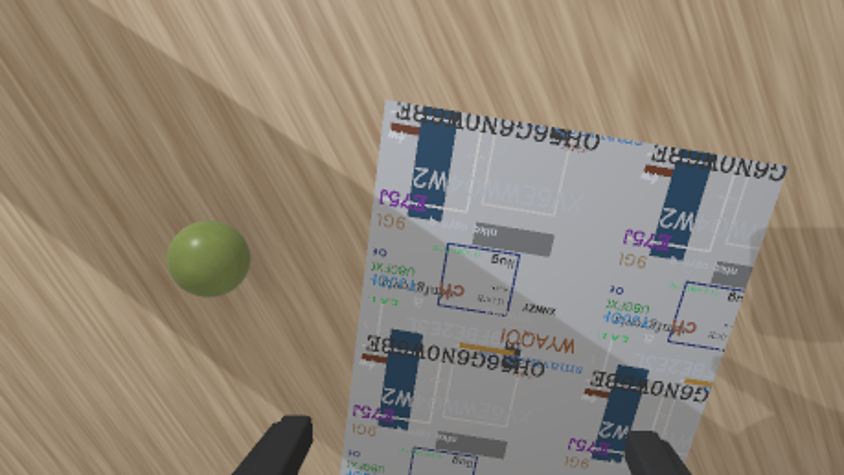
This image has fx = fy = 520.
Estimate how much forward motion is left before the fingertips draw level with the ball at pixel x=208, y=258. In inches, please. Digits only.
5.3
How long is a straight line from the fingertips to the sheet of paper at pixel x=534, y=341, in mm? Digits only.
191
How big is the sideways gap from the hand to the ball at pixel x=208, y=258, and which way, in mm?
127 to the left
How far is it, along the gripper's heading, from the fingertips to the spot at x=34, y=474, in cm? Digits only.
17.1
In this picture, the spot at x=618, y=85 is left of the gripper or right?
right
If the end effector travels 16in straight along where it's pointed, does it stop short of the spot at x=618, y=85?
nope
